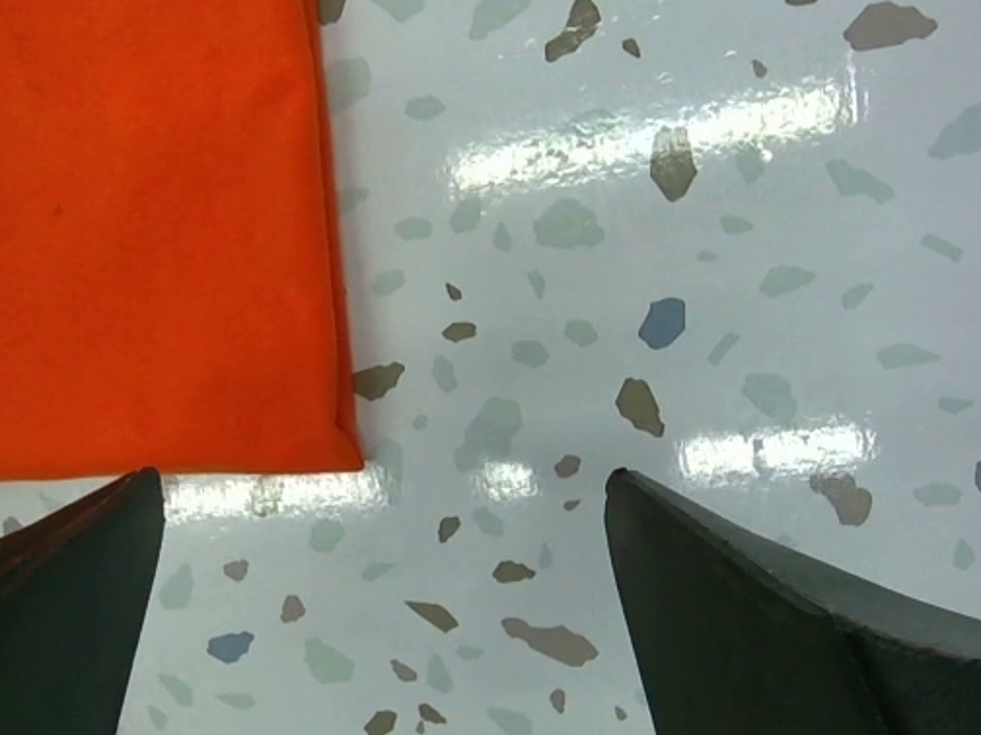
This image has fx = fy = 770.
Question: Where's the orange cloth at [43, 144] relative to the claw, left or right?
Answer: For the orange cloth at [43, 144], it's left.

Question: How far must the jaws travel forward to reach the level of the orange cloth at [43, 144]?
Answer: Around 14.2 cm forward.

